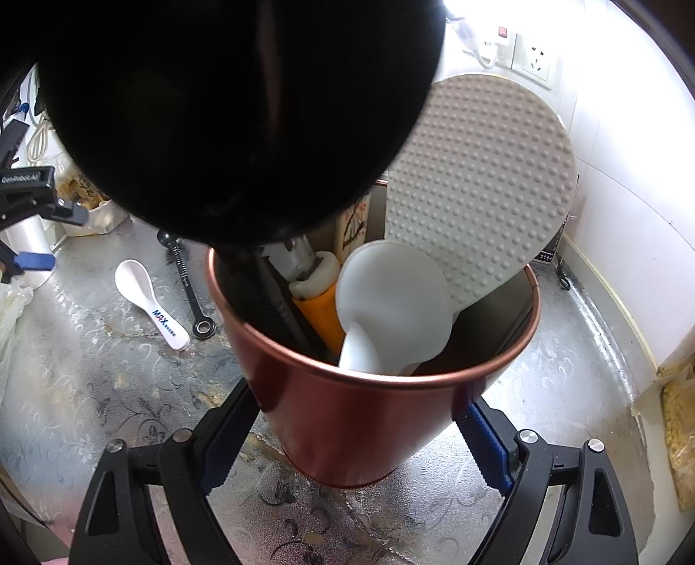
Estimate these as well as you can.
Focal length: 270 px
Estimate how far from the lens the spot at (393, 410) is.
Approx. 4.8 centimetres
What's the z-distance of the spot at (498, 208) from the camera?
Approx. 6.7 centimetres
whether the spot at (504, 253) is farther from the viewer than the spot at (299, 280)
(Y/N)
N
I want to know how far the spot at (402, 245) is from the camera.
Approx. 6.3 centimetres
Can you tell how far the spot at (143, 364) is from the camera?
Approx. 17.2 centimetres
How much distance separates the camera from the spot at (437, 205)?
Approx. 8.2 centimetres
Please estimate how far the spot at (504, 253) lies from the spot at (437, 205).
Approx. 2.8 centimetres
